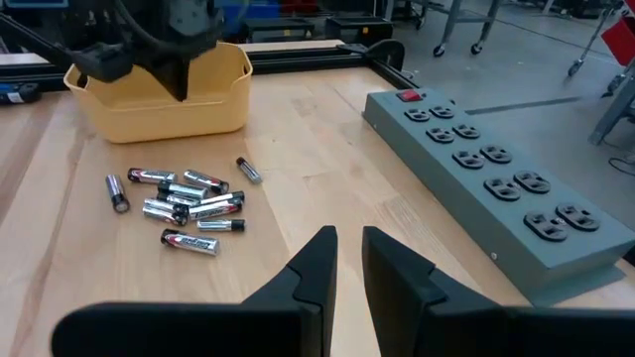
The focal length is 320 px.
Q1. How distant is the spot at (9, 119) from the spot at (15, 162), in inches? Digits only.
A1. 4.4

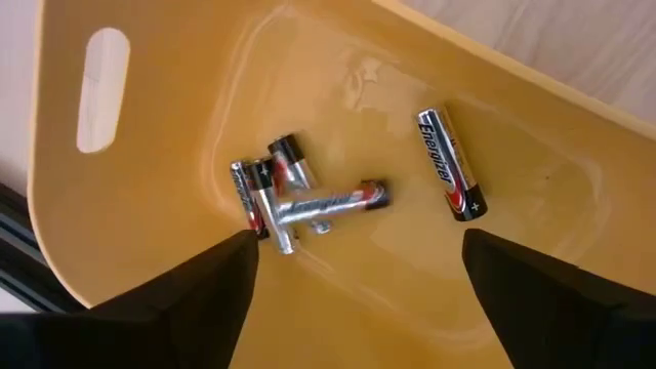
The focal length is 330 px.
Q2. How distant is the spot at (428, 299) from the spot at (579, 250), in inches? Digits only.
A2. 2.8

